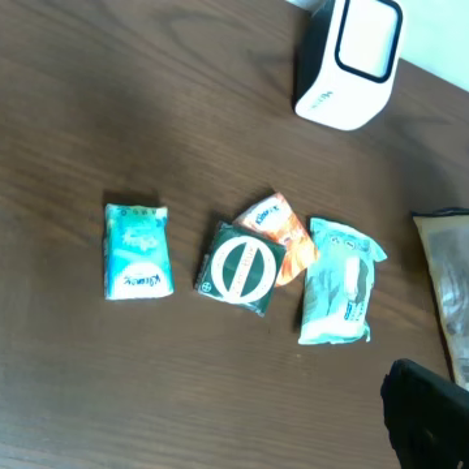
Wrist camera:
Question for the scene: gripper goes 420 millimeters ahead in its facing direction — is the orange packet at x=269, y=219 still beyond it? no
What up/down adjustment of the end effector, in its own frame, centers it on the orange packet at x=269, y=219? 86 millimeters down
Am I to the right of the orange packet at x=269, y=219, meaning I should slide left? no
